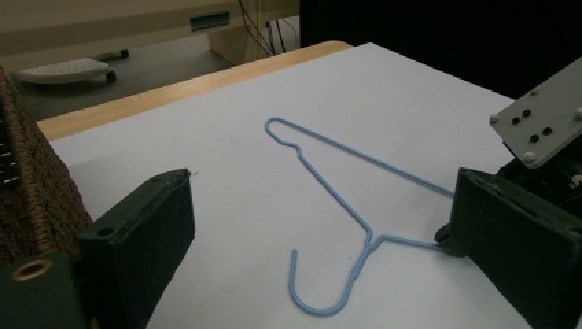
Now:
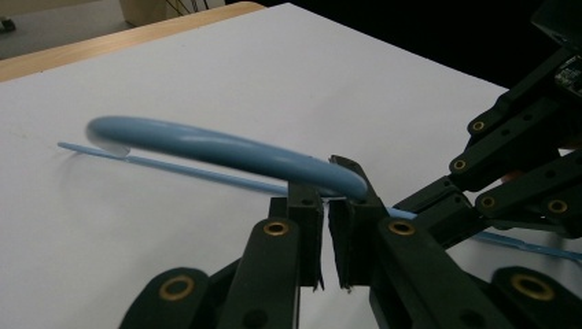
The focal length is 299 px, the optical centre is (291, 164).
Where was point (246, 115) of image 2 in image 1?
[352, 127]
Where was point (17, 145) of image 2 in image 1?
[214, 136]
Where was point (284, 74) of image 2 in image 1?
[375, 100]
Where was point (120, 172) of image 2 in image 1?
[278, 156]
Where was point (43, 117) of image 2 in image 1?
[223, 119]
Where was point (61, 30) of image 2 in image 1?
[160, 57]
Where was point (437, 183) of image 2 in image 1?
moved
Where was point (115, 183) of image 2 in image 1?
[277, 162]
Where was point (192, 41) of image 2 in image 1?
[304, 73]
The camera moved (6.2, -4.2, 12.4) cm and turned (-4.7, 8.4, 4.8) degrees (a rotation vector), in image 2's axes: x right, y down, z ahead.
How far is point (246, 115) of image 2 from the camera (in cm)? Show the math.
Same point in image 1: (352, 127)
Lens distortion: small
With the camera's turn undone = (352, 127) rotated by (4.7, -8.4, -4.8) degrees = (304, 100)
Shift in x = 304 − 246 = 58 px
Pixels from centre = 304 − 291 = 13 px
Depth = (focal length × move right − pixels from centre × move ahead) / shift = (299 × 6.2 − 13 × 12.4) / 58 = (1853.8 − 161.2) / 58 = 1692.6 / 58 = 29.2 cm
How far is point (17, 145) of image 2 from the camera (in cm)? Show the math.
Same point in image 1: (214, 136)
Lens distortion: small
With the camera's turn undone = (214, 136) rotated by (4.7, -8.4, -4.8) degrees = (161, 118)
Shift in x = 161 − 17 = 144 px
Pixels from centre = 161 − 291 = -130 px
Depth = (focal length × move right − pixels from centre × move ahead) / shift = (299 × 6.2 − (-130) × 12.4) / 144 = (1853.8 − (-1612)) / 144 = 3465.8 / 144 = 24.1 cm
